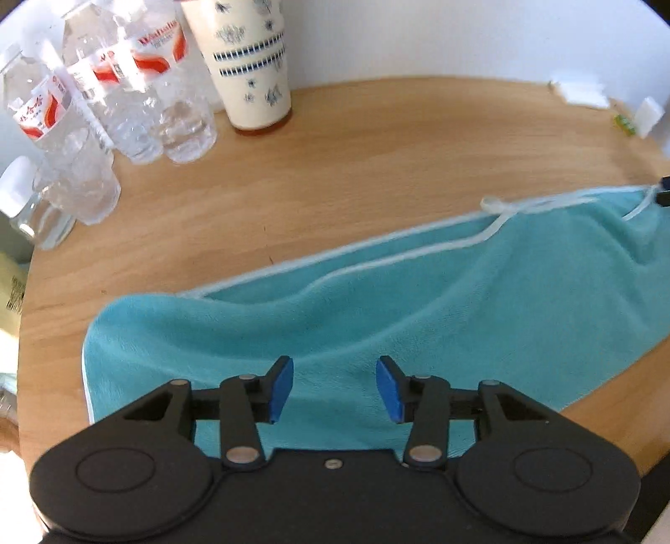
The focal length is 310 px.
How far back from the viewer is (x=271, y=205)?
24.3cm

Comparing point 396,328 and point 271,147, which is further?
point 271,147

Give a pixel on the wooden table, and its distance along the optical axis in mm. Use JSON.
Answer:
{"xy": [377, 159], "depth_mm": 253}

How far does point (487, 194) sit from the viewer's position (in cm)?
23.0

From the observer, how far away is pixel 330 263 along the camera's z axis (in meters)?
0.214

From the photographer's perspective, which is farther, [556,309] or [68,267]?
[68,267]

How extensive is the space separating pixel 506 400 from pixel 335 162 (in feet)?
0.751

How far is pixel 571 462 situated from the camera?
0.044m

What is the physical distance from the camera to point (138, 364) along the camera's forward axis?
191 millimetres

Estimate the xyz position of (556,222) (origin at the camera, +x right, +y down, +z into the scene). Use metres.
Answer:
(0.188, -0.050, 0.212)

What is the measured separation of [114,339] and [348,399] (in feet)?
0.594

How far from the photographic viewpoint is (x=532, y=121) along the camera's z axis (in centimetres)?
26.7

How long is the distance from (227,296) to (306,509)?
0.184 m

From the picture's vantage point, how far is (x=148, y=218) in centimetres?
25.3

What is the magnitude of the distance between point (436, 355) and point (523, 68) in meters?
0.392

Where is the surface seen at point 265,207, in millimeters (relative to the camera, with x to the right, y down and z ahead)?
(-55, -60, 242)

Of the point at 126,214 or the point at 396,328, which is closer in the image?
the point at 396,328

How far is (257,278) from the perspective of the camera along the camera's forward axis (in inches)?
8.46
